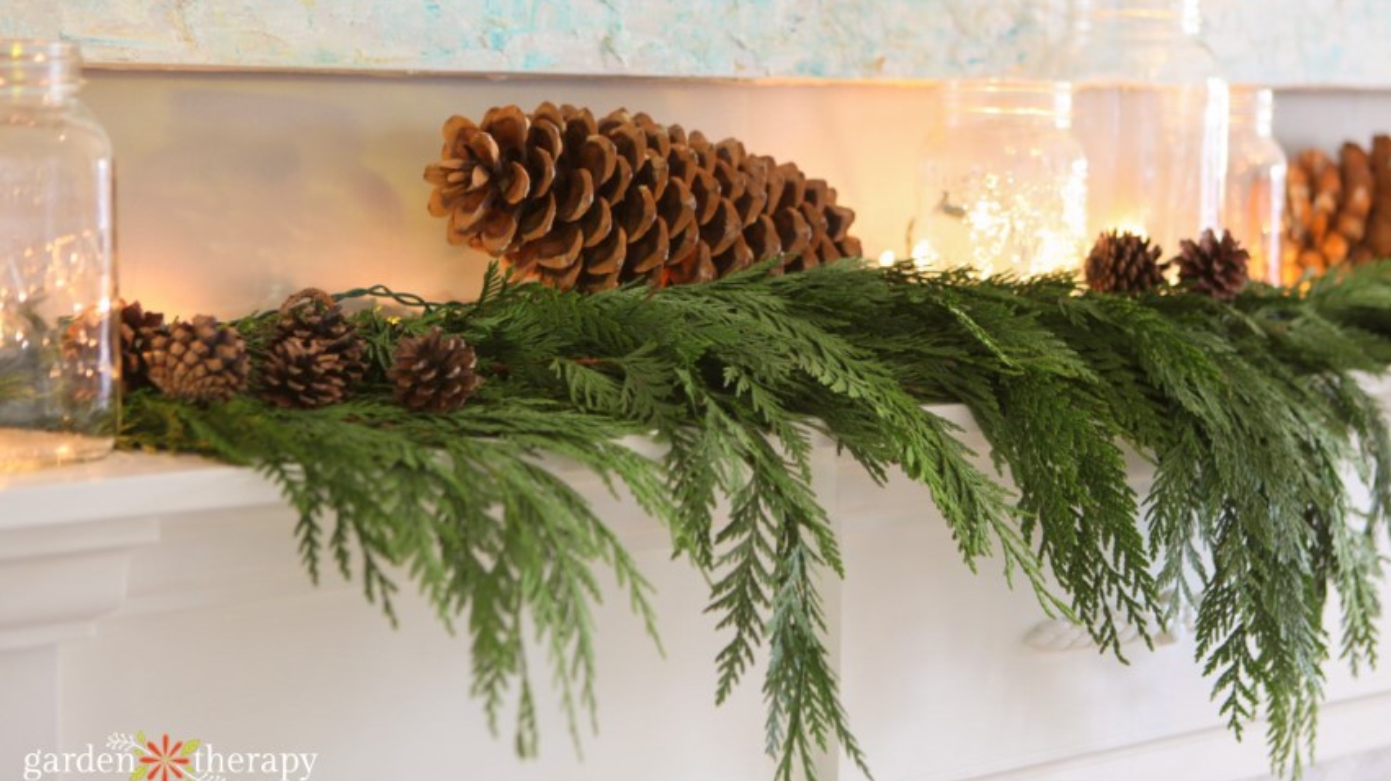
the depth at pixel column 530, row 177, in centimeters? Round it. 129 centimeters
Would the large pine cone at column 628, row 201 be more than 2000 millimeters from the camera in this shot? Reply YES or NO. NO
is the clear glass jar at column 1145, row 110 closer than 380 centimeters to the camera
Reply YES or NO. YES
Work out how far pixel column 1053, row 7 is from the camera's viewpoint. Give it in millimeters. 1587 millimeters
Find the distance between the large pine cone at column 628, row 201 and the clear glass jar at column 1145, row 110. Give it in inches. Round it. 17 inches
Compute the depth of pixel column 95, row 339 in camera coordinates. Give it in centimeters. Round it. 112 centimeters
